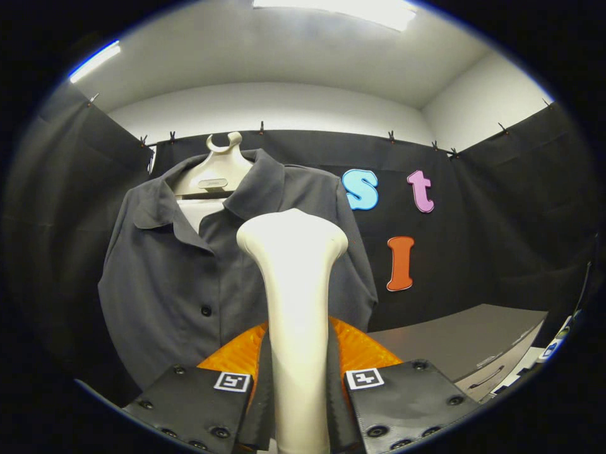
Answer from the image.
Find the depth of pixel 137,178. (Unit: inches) About 36.1 inches.
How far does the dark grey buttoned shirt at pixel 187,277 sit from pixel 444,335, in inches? 23.1 inches or so.
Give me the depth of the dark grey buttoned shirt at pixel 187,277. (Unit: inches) 9.9 inches from the camera.
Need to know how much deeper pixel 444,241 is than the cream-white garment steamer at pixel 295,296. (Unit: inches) Around 38.2 inches, I think.
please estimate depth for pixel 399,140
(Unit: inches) It's roughly 49.6 inches from the lens.
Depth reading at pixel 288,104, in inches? It's roughly 63.2 inches from the lens.
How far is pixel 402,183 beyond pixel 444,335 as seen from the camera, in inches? Pixel 402,183 is 30.7 inches farther back.
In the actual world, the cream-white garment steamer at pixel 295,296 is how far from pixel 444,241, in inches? Around 52.1 inches.
